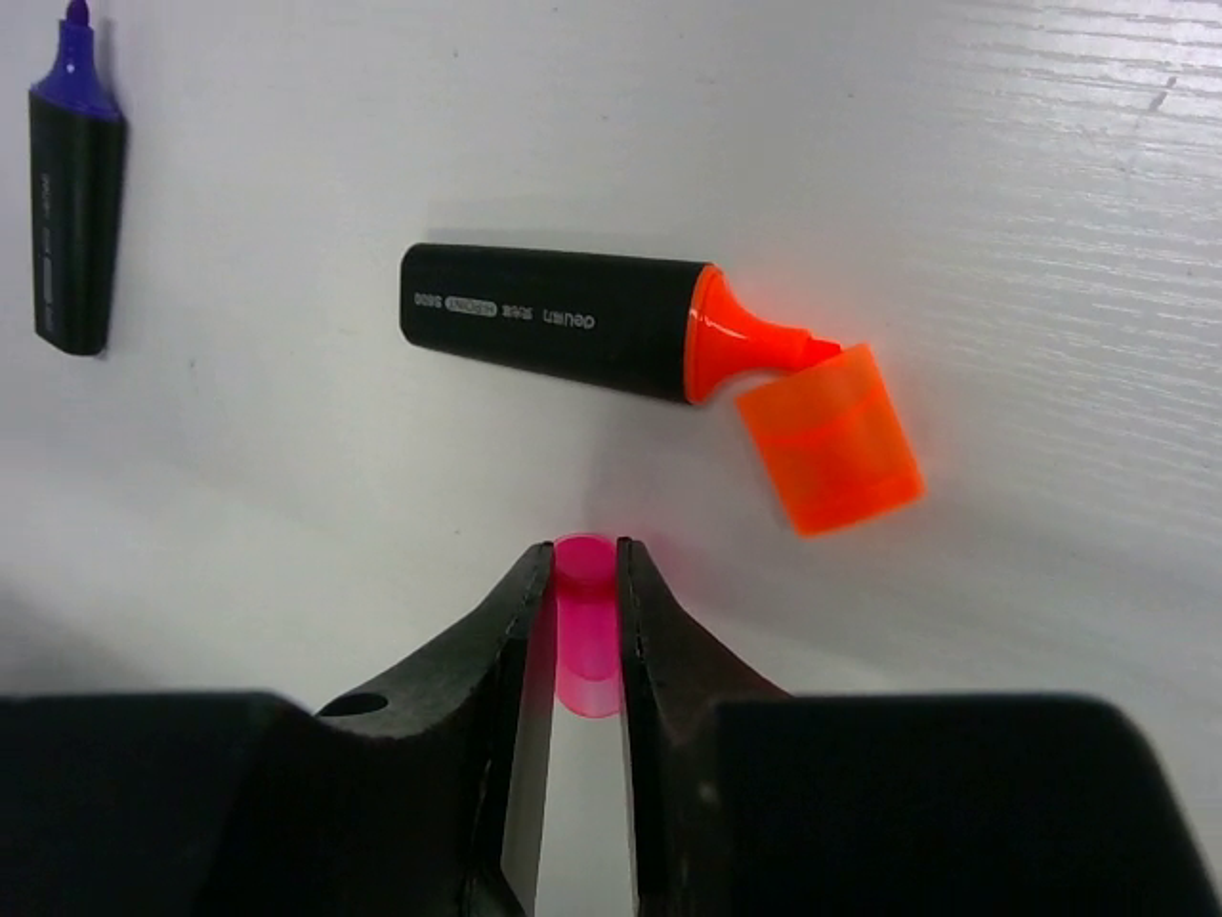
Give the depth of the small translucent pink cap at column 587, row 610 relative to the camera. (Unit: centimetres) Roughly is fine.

15 cm

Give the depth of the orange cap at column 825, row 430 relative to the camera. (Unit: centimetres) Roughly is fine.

14 cm

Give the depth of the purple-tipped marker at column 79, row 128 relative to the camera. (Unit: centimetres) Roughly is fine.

20 cm

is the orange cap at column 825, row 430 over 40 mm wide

no

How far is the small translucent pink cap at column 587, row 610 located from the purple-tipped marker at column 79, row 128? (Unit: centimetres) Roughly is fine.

19 cm

